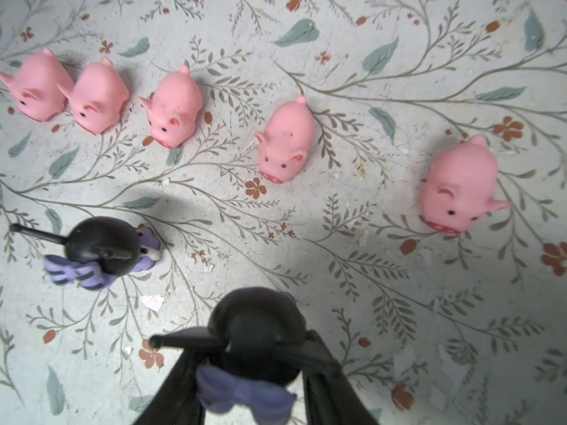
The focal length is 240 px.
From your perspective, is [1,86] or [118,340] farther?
[1,86]

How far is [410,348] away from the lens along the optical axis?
0.15 meters

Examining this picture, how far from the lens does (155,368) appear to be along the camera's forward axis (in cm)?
14.9

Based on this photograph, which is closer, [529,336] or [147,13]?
[529,336]

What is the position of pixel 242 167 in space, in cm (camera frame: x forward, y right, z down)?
(16.6, -3.0, -3.0)

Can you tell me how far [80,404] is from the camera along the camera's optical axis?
0.15 metres

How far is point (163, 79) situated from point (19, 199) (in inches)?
5.88

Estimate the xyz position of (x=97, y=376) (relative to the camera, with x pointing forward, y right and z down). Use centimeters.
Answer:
(14.8, -12.5, 10.3)

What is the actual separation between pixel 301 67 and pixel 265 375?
0.586ft

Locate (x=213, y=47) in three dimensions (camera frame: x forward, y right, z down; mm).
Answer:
(178, -55, -121)

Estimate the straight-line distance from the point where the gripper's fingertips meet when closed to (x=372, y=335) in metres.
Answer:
0.09

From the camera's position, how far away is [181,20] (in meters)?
0.18

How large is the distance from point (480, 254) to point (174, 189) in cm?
19.9

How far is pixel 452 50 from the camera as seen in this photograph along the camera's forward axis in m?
0.17

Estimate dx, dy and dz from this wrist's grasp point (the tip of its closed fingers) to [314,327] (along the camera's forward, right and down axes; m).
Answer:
(0.057, 0.030, 0.018)

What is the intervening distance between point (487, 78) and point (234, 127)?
17.0 cm

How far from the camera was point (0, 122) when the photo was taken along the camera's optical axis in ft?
0.57

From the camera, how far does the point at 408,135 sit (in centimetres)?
16.6

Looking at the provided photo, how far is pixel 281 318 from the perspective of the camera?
0.08 m

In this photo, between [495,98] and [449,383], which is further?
[495,98]

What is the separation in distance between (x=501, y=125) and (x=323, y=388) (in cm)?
18.6

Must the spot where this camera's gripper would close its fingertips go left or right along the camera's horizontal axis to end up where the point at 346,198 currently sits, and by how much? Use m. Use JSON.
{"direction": "right", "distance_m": 0.052}

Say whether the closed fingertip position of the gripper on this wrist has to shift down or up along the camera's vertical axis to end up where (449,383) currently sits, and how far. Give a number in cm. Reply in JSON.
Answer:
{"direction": "down", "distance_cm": 4.1}

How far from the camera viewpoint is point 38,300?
0.15 m
